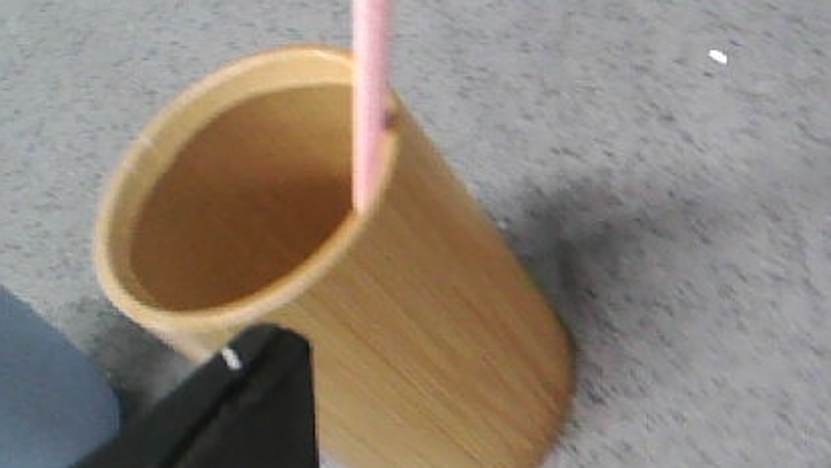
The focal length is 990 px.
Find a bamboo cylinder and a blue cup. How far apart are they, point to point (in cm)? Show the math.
Bamboo cylinder: at (227, 225), depth ≈ 27.9 cm
Blue cup: at (13, 402), depth ≈ 31.9 cm
Gap across the image ≈ 10.2 cm
Depth gap = 31.9 − 27.9 = 4.0 cm
Straight-line distance = √(gap across the image² + depth gap²) = √(10.2² + 4.0²) = 11.0 cm
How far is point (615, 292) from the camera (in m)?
0.336
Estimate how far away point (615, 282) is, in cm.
33.9
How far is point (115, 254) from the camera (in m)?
0.241
